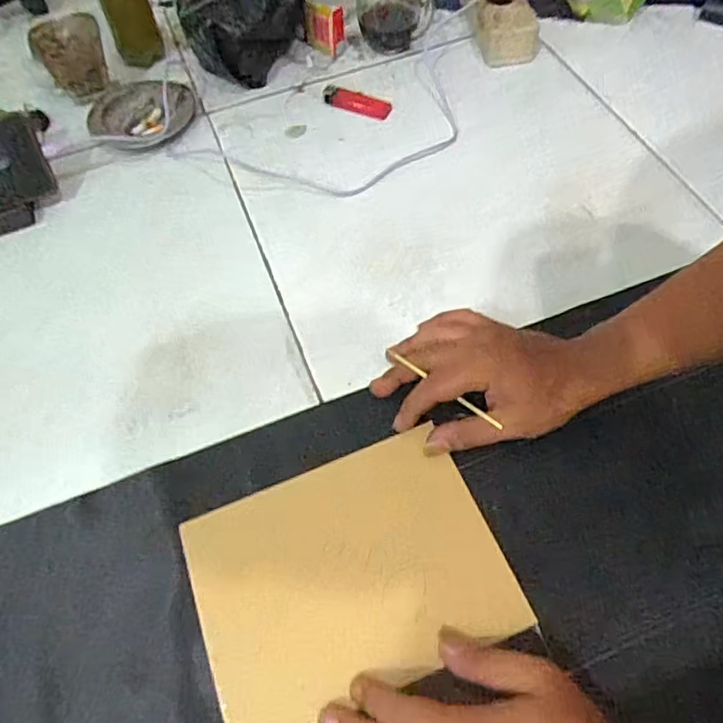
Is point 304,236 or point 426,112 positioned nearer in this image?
point 304,236

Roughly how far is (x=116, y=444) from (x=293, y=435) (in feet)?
0.444

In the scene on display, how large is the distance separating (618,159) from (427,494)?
1.329 ft

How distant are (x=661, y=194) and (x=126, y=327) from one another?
0.506 m

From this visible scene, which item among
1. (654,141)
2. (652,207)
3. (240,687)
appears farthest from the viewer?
(654,141)

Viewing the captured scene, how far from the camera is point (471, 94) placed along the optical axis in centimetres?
62.9

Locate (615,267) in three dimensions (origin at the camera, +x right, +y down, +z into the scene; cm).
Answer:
(22.2, -8.3, 50.0)

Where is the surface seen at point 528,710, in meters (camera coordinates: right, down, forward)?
(0.089, 0.187, 0.306)

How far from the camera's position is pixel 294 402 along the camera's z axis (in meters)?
0.452

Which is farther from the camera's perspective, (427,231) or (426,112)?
(426,112)

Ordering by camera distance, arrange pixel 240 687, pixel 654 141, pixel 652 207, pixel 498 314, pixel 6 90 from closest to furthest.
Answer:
pixel 240 687, pixel 498 314, pixel 652 207, pixel 654 141, pixel 6 90

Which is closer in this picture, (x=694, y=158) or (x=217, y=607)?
(x=217, y=607)

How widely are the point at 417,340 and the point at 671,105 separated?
1.382 ft

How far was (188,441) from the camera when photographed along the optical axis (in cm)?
43.6

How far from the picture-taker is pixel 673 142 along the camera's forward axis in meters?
0.590

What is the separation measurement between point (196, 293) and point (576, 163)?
1.294ft

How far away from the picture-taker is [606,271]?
1.634 feet

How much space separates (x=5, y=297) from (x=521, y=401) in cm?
46.2

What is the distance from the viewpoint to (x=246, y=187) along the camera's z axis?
1.829 feet

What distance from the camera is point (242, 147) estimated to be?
0.580m

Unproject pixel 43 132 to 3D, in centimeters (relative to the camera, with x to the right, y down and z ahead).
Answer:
(-35.4, -25.4, 63.6)

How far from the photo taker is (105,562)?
1.333 ft

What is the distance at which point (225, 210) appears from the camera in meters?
0.547
